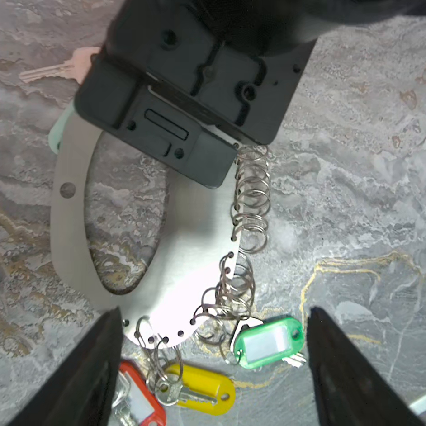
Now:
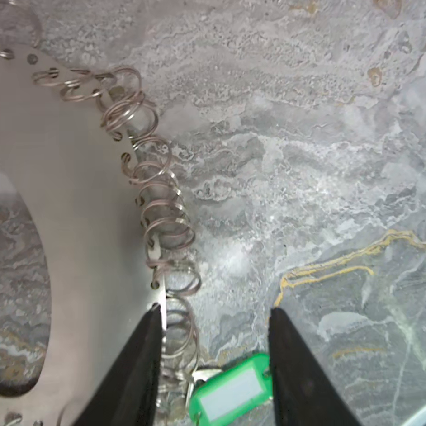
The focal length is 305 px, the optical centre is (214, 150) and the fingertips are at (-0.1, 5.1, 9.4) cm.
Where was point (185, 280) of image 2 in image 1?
[252, 243]
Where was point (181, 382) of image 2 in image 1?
[232, 321]
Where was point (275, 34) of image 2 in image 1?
[339, 98]
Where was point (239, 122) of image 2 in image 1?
[308, 145]
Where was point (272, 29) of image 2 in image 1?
[338, 95]
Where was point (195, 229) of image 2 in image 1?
[266, 208]
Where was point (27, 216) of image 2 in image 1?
[163, 166]
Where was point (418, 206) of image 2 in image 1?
[415, 238]
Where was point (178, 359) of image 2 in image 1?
[234, 304]
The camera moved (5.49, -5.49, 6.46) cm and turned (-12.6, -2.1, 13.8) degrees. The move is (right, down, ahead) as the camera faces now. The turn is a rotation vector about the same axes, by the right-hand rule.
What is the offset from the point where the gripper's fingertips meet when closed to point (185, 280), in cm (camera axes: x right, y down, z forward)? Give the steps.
Match in image 1: (252, 243)
Lens distortion: small
Corrected for the turn = (252, 243) rotated by (12.6, 2.1, -13.8) degrees = (274, 162)
Disparity in y = 162 - 280 = -118 px
Pixels from centre = 162 - 150 = 12 px
Depth = (focal length * move down - pixels from centre * move ahead) / disparity = (305 * (-5.49) - 12 * 6.46) / (-118) = (-1674.45 - 77.52) / (-118) = -1751.97 / (-118) = 14.8 cm
Right of the camera ~ -1.4 cm
Down from the camera ~ 5.9 cm
From the fingertips = (right, down, depth) - fingertips = (-1.4, 5.9, 14.8) - (-0.1, 5.1, 9.4) = (-1.3, 0.8, 5.4) cm
Between the fingers? no
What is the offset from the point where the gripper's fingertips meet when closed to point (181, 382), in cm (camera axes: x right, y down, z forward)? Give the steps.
Match in image 1: (232, 321)
Lens distortion: small
Corrected for the turn = (232, 321) rotated by (12.6, 2.1, -13.8) degrees = (270, 233)
Disparity in y = 233 - 382 = -149 px
Pixels from centre = 233 - 150 = 83 px
Depth = (focal length * move down - pixels from centre * move ahead) / disparity = (305 * (-5.49) - 83 * 6.46) / (-149) = (-1674.45 - 536.18) / (-149) = -2210.63 / (-149) = 14.8 cm
Right of the camera ~ -1.6 cm
Down from the camera ~ 10.5 cm
From the fingertips = (right, down, depth) - fingertips = (-1.6, 10.5, 14.8) - (-0.1, 5.1, 9.4) = (-1.5, 5.4, 5.4) cm
Between the fingers? no
